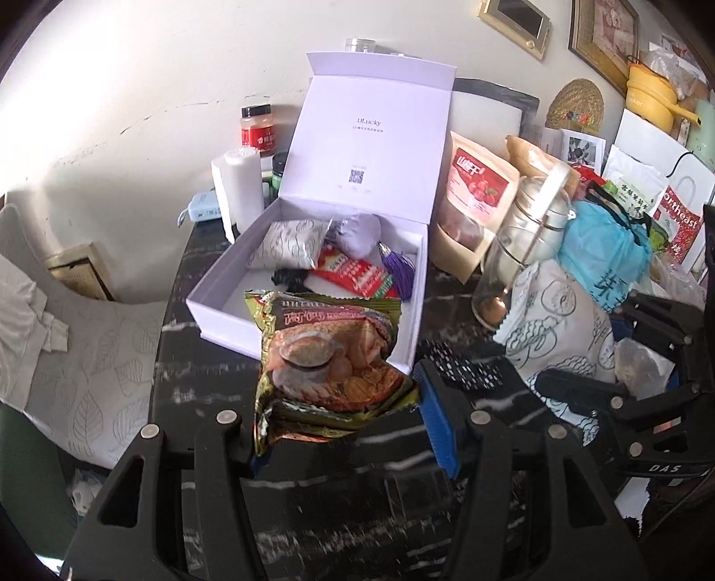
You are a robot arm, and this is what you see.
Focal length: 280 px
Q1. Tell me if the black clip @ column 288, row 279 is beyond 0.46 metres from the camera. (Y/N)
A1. N

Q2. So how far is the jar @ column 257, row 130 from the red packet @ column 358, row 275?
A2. 0.407 metres

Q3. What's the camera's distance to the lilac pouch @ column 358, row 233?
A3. 0.399 metres

